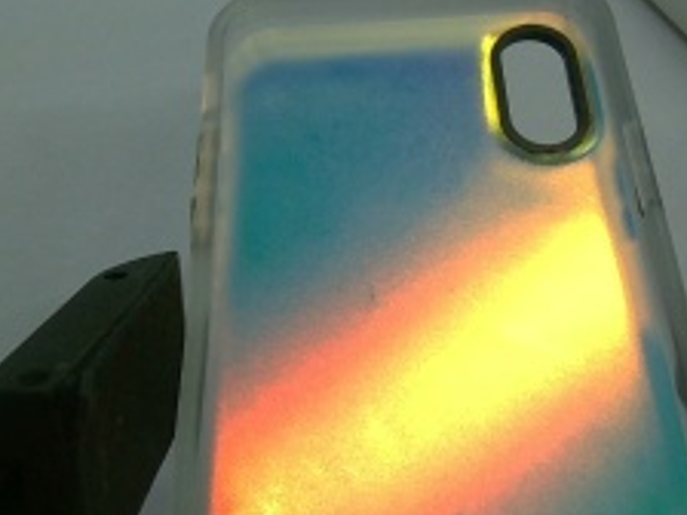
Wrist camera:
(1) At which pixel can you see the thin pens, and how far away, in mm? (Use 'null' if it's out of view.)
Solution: null
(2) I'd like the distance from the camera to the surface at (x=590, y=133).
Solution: 95 millimeters
